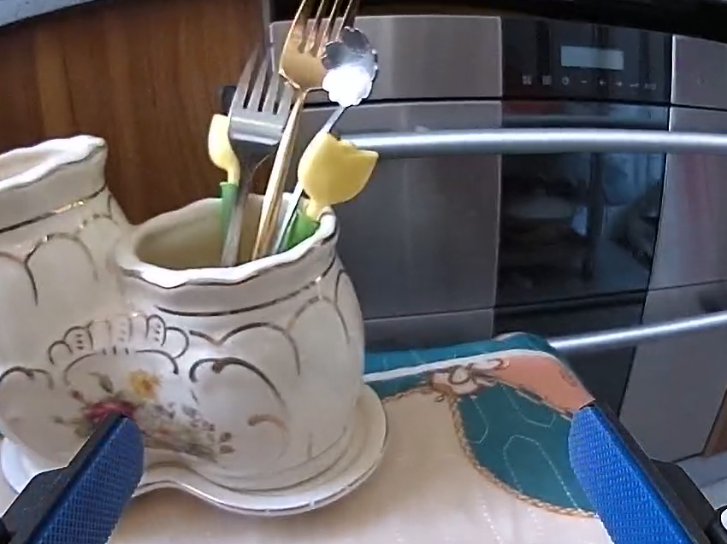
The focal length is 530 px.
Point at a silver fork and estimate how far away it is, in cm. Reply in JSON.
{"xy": [255, 113], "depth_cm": 20.3}
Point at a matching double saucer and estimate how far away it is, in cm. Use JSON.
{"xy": [289, 484], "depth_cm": 19.1}
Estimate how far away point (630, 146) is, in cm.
42.0
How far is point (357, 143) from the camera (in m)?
0.406
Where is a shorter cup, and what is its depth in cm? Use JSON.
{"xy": [242, 309], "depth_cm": 15.8}
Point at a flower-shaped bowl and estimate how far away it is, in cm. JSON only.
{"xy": [349, 70], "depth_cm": 17.9}
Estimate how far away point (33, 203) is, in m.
0.146
